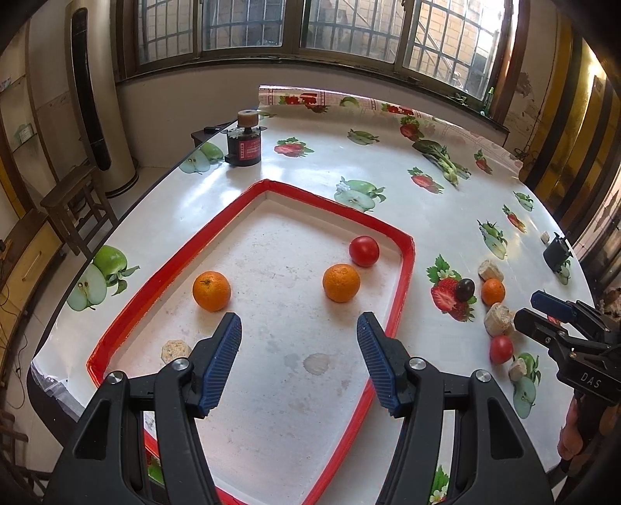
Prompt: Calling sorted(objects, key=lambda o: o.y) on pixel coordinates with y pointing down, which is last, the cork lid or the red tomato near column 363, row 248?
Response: the red tomato

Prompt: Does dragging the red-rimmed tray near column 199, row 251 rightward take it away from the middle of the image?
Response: no

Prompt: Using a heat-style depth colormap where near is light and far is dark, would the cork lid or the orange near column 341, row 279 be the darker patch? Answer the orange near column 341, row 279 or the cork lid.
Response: the cork lid

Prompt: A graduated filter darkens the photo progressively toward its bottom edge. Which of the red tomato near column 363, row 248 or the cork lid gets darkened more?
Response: the red tomato

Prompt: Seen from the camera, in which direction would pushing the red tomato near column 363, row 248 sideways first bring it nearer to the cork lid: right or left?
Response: left

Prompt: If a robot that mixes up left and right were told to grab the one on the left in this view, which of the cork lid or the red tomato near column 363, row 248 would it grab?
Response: the red tomato

